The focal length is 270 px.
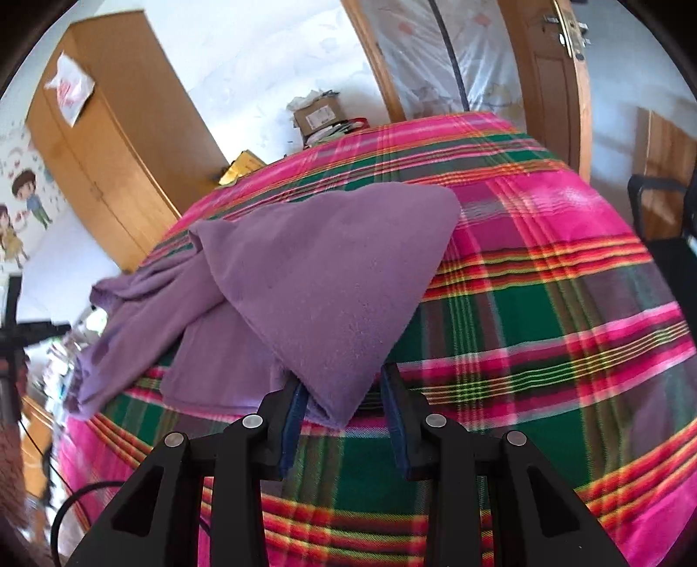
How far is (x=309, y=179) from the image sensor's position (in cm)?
36.0

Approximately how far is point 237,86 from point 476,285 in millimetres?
1543

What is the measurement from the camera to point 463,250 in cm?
16.8

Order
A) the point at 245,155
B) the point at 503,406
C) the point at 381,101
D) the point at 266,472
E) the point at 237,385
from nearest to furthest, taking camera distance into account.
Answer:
the point at 266,472 < the point at 503,406 < the point at 237,385 < the point at 381,101 < the point at 245,155

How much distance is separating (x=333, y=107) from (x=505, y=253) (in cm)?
121.8

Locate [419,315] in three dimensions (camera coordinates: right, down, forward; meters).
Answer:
(0.040, 0.008, 0.150)

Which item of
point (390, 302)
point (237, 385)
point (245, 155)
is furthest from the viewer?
point (245, 155)

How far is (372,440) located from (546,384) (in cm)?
8.7

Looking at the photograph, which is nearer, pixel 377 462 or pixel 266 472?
pixel 266 472

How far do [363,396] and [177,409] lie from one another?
154 mm

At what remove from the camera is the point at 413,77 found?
1.100 metres

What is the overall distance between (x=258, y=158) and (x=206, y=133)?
36.5cm

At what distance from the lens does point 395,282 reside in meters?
0.138

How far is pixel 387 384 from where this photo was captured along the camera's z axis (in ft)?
0.333

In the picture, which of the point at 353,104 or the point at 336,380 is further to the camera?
the point at 353,104

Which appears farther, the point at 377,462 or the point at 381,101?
the point at 381,101

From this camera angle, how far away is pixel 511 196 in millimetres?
185

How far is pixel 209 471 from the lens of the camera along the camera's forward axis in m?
0.064

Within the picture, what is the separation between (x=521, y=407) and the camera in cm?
9.6

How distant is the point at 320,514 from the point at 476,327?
0.400 feet

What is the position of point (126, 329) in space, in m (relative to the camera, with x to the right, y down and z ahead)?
(-0.254, 0.034, 0.232)

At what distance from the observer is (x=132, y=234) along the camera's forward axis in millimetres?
1087

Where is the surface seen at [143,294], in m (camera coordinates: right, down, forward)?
(-0.294, -0.009, 0.306)
